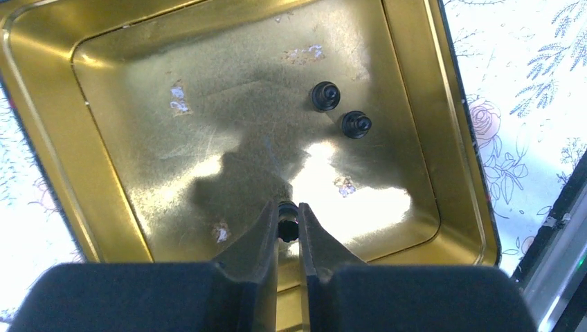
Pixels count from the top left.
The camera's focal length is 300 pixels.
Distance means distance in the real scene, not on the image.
The straight-line distance between the point at (x=181, y=235) and the point at (x=286, y=149) is 7.9 centimeters.
From the lens, the point at (x=485, y=215) is about 13.3 centimeters away.
The point at (x=479, y=293) and the point at (x=485, y=215) are 12.2 centimeters apart.
From where the picture was taken, the point at (x=502, y=184) is about 18.5 centimeters away.
Looking through the camera, the point at (x=462, y=34) is about 17.1 centimeters away.
From the camera, the point at (x=181, y=235) is more distant than the point at (x=479, y=293) by 14.2 centimeters.
The distance from the camera to the point at (x=286, y=149) comes out to 17.0 centimeters.
